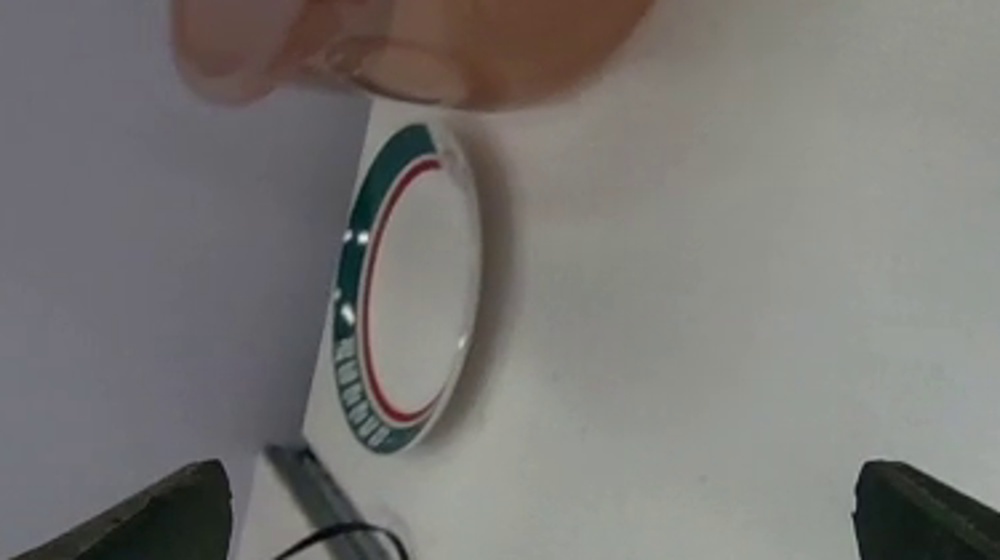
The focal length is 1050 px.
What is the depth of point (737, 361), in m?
0.396
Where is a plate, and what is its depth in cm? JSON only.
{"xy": [406, 302], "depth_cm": 64.4}
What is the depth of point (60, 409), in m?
0.762
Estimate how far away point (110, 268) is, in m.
0.747
